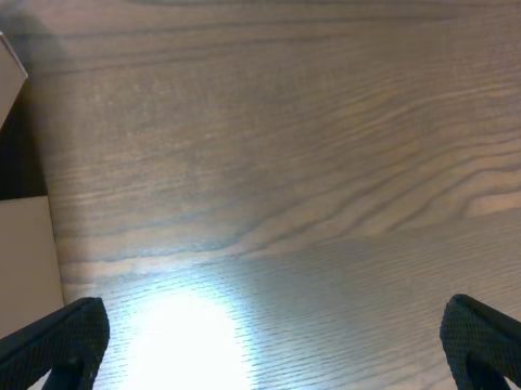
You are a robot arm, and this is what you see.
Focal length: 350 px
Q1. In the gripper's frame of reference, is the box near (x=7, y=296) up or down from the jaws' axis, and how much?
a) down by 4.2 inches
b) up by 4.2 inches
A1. a) down by 4.2 inches

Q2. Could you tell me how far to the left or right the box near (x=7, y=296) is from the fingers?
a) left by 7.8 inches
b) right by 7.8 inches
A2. a) left by 7.8 inches

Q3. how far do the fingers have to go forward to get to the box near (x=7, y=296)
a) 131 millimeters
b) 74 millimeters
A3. a) 131 millimeters

